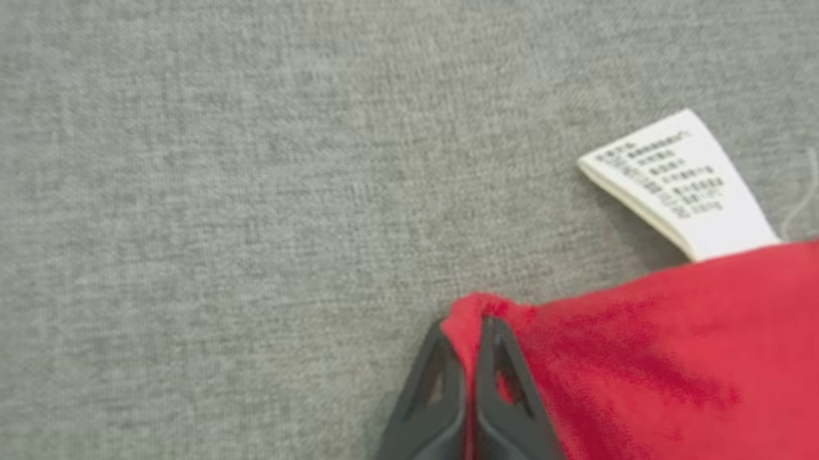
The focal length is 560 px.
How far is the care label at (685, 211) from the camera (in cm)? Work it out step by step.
Real size ≈ 2.7 cm
Opposite edges: (633, 132), (715, 256)
Size in pixels = sqrt((715 - 633)^2 + (256 - 132)^2) = 149 px
Depth = focal length * real size / size in pixels = 560 * 2.7 / 149 = 10.1 cm
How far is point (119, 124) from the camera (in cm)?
9.6
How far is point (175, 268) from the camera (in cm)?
9.0
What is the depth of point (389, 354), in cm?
8.9
